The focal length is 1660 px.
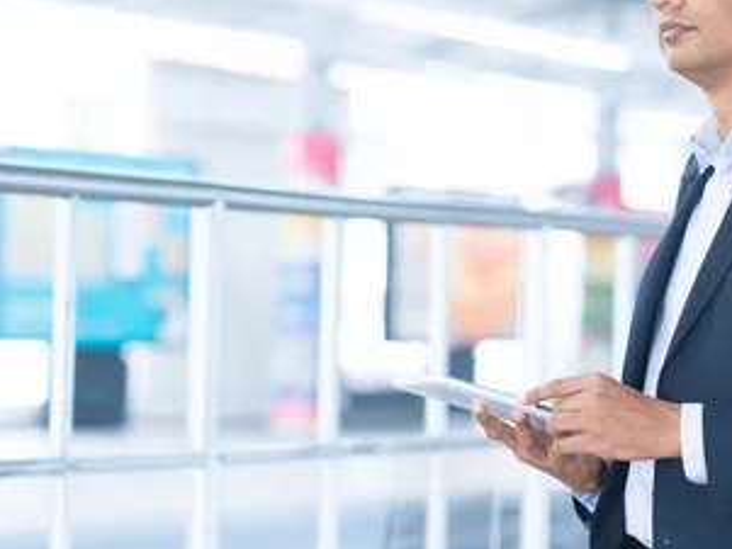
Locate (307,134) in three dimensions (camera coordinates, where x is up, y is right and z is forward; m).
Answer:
(1.28, -0.53, 15.22)

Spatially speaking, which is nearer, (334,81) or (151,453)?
(151,453)

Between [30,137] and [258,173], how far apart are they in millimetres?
2184

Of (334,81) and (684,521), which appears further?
(334,81)

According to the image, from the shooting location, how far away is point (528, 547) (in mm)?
3458

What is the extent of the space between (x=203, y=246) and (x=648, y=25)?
688 inches

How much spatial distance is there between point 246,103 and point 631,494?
44.7 ft

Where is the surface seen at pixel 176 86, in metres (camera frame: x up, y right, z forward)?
(1.68, -1.69, 14.79)

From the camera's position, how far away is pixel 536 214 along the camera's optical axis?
3201 mm

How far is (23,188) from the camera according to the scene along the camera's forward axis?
240 cm

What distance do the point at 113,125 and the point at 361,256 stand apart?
102 inches

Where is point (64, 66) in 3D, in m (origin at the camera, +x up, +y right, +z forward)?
(1.81, -2.63, 14.51)

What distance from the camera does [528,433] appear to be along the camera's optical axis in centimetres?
195

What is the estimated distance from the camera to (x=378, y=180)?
16235mm

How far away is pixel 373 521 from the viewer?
30.6ft

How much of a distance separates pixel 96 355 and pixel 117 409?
1.74 feet

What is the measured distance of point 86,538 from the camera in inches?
335

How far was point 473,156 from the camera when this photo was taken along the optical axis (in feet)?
55.2

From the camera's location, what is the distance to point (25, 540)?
29.5 feet

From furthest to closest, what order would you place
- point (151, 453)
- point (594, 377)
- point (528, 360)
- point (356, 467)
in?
point (356, 467) > point (528, 360) > point (151, 453) > point (594, 377)

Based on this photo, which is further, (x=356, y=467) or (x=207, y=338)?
(x=356, y=467)

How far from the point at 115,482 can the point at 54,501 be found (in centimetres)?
972

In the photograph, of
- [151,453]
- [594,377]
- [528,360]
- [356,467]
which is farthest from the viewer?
[356,467]
